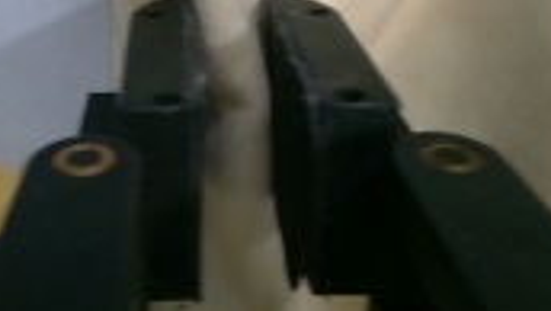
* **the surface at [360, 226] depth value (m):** 0.084
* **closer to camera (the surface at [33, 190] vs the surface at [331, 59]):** surface at [33, 190]
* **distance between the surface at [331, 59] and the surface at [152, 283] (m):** 0.035
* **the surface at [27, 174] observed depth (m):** 0.069
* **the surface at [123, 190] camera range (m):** 0.069
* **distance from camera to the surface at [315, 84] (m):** 0.082
